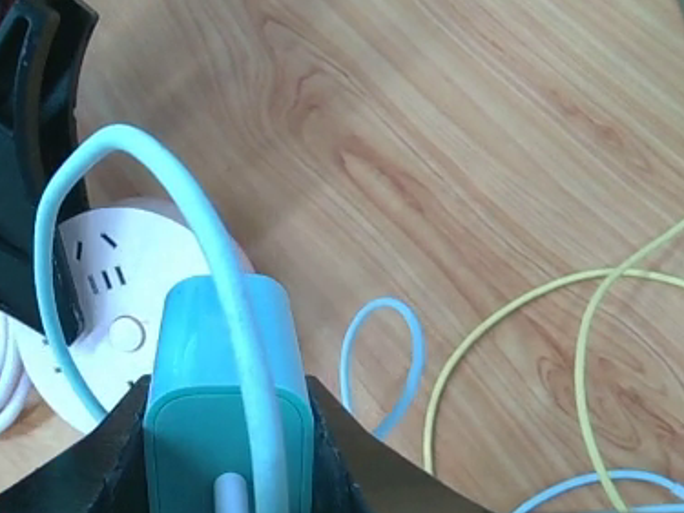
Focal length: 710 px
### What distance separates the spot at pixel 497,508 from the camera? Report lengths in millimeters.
It's 275 mm away.

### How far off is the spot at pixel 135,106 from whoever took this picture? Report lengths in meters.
Looks like 0.353 m.

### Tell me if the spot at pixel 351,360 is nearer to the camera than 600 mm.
yes

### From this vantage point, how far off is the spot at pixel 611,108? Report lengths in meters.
Looks like 0.316 m.

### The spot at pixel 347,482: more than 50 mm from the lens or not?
yes

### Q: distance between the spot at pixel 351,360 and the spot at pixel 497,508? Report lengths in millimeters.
Approximately 80 mm.

